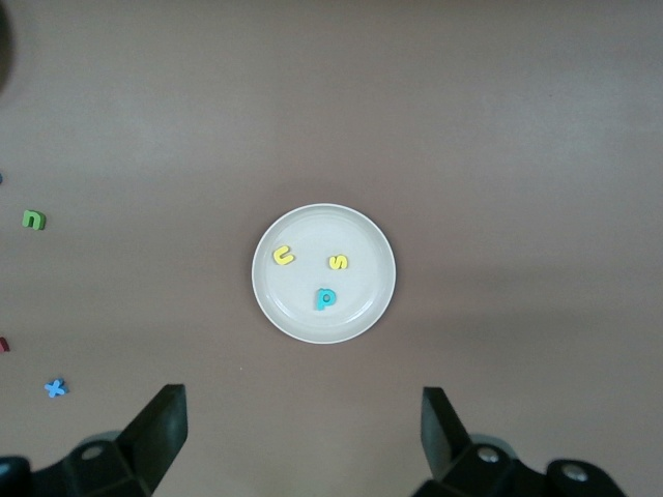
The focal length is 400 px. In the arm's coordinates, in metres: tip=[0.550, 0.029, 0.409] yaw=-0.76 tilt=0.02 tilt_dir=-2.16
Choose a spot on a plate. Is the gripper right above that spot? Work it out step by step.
Plate: pixel (323, 271)
Spot straight below the gripper: (322, 254)
Error right in the image ≈ 0.001 m
Error up in the image ≈ -0.025 m
Image right, in the arm's axes = (cos(yaw), sin(yaw)) = (cos(-0.76), sin(-0.76)) = (0.725, -0.689)
Image up, in the arm's axes = (-sin(yaw), cos(yaw)) = (0.689, 0.725)
Move = error right × image right + error up × image up = 0.001 × (0.725, -0.689) + (-0.025) × (0.689, 0.725) = (-0.017, -0.019) m
Goal = tip + move = (0.550, 0.029) + (-0.017, -0.019) = (0.533, 0.010) m
Length of the move = √((-0.017)² + (-0.019)²) = 0.025 m
Lined up (within 0.02 m)? 0.025 ≥ 0.02, so no
